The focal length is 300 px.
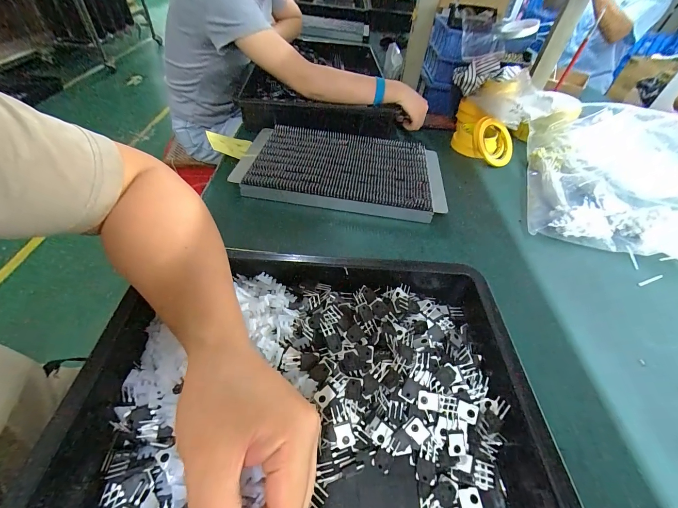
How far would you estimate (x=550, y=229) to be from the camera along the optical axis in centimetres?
51.2

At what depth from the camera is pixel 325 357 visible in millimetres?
291

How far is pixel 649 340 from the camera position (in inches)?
15.38

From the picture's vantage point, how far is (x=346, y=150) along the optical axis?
1.966 feet

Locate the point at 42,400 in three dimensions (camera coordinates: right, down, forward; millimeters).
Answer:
(-342, 169, 341)

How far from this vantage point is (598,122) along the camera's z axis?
0.67 m

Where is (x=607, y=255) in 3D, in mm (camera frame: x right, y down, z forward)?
(453, 2, 500)

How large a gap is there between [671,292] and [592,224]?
0.14 meters

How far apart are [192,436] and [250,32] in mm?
747

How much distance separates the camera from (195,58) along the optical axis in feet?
2.49

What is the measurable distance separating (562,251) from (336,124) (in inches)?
21.05

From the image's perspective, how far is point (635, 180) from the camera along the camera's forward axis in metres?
0.66

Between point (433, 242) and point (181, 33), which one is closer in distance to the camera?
point (433, 242)

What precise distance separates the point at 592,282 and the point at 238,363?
1.713 ft

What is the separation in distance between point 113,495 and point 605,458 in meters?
0.45

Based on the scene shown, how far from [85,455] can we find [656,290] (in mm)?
732

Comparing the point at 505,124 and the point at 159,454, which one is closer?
the point at 159,454

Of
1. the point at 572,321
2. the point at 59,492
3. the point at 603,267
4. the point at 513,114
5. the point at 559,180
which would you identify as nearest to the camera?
the point at 59,492

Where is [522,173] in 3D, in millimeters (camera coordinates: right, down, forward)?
(415, -182, 669)

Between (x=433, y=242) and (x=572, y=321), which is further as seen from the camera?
(x=433, y=242)

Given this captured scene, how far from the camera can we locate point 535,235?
1.690ft

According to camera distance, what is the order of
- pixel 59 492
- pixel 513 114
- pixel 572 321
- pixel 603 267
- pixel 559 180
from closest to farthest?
pixel 59 492, pixel 572 321, pixel 603 267, pixel 559 180, pixel 513 114

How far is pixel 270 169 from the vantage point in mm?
525
